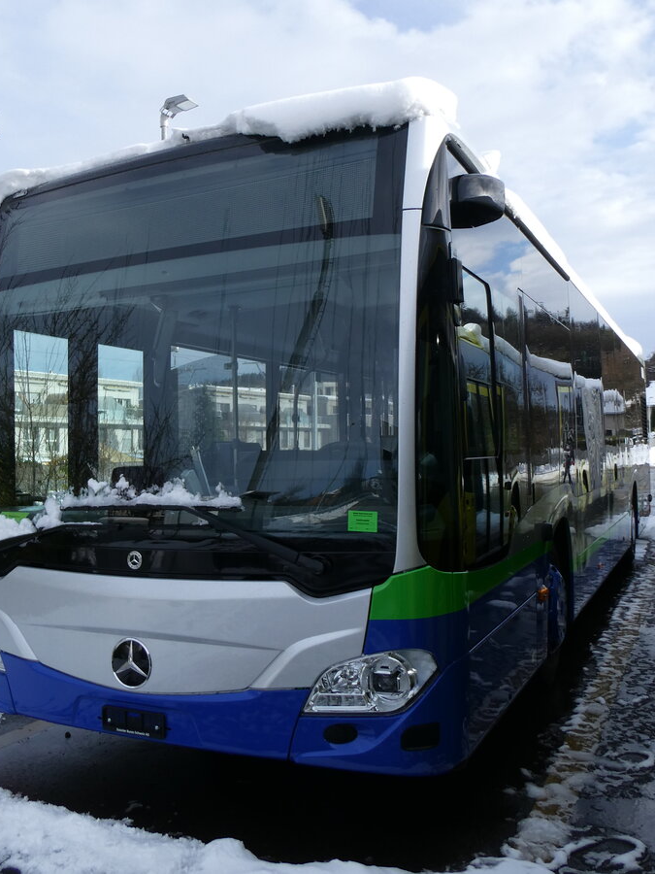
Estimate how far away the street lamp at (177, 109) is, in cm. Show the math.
Edge pixels: (194, 101), (160, 139)
Physical span ≈ 27.8 cm
Apparent span = √((194 - 160)² + (139 - 101)²) = 51 px
Focal length ≈ 840 px
Distance from the camera = focal length × physical span / apparent span = 840 × 27.8 / 51 = 457.9 cm
